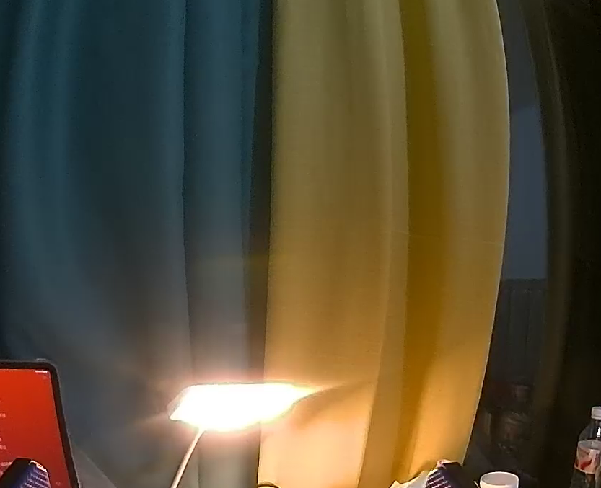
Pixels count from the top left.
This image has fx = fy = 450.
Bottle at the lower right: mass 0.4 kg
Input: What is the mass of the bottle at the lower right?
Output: 0.4 kg
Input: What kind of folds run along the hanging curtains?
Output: Long vertical folds
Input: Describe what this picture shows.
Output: A bright desk lamp glows in front of blue-green and yellow curtains, with part of a red screen at the lower left and a bottle at the lower right.
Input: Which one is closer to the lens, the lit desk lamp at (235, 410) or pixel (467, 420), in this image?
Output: The lit desk lamp at (235, 410), it seems.
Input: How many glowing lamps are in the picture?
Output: There is one glowing lamp.
